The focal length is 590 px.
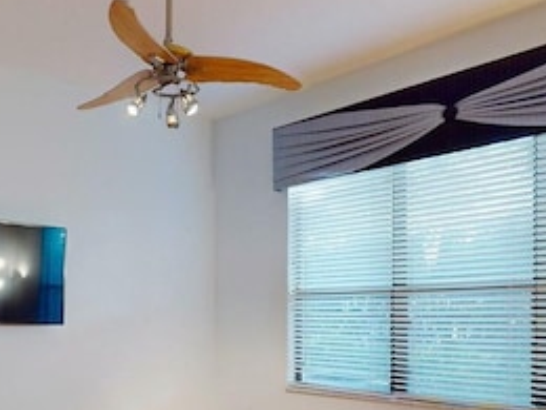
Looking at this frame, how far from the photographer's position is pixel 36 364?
3.84 meters

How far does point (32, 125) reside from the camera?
4099 millimetres

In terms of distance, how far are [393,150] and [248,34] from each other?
126 cm

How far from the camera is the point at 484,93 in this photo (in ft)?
13.1

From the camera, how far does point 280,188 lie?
4925 mm

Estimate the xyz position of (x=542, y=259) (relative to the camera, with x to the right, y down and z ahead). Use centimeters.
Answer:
(149, 35, 370)

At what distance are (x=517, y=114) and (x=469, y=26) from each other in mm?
666

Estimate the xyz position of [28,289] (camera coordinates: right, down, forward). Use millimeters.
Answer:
(-1681, 569, 3774)

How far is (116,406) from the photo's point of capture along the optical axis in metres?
4.30

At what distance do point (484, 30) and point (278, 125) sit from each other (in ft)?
5.26

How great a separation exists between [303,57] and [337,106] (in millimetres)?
563

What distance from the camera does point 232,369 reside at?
503 centimetres

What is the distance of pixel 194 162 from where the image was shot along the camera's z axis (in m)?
5.27

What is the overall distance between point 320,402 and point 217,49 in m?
2.62

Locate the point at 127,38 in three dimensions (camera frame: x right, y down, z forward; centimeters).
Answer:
(-59, -64, 238)

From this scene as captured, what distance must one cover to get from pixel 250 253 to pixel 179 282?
0.66 metres

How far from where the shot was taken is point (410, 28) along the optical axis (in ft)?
13.3

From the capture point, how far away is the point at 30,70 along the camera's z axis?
4.11 metres

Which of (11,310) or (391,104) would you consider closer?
(11,310)

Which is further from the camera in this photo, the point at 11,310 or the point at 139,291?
the point at 139,291
